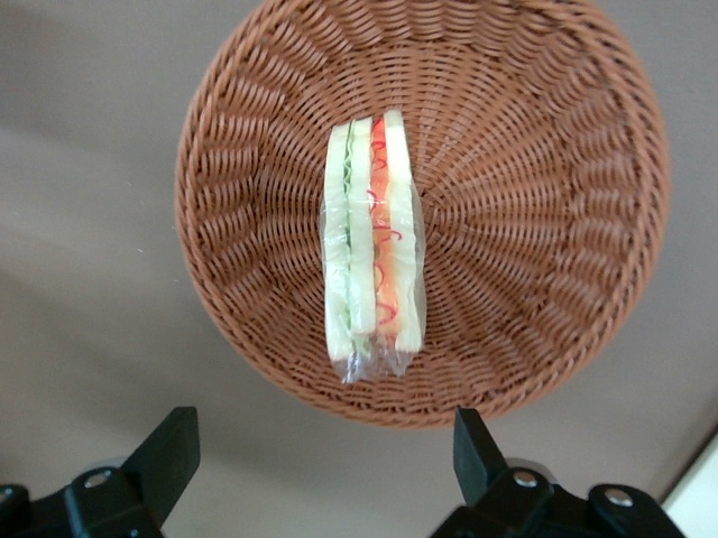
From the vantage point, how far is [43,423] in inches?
16.30

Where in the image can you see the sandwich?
(375, 241)

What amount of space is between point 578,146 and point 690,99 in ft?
0.257

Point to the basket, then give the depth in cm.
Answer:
(539,224), 29.4 cm

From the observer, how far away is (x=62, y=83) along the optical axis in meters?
0.308

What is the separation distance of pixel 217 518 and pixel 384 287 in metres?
0.357

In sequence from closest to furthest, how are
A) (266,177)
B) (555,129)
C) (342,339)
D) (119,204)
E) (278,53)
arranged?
1. (342,339)
2. (278,53)
3. (555,129)
4. (266,177)
5. (119,204)

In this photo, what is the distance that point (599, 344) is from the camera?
0.272 m

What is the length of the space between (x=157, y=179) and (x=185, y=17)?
113 mm

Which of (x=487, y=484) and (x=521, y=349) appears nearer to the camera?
(x=487, y=484)

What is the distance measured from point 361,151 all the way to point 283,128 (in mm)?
81

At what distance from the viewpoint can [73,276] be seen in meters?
0.359

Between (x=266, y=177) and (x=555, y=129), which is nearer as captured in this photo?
(x=555, y=129)

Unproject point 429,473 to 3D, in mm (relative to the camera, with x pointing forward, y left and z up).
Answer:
(387, -60, -178)

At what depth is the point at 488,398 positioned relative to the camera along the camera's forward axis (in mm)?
299

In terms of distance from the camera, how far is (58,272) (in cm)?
35.9

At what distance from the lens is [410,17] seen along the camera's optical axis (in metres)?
0.253

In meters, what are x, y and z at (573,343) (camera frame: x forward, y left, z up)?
(0.278, -0.136, -0.044)

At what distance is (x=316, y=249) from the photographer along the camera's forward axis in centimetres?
31.1
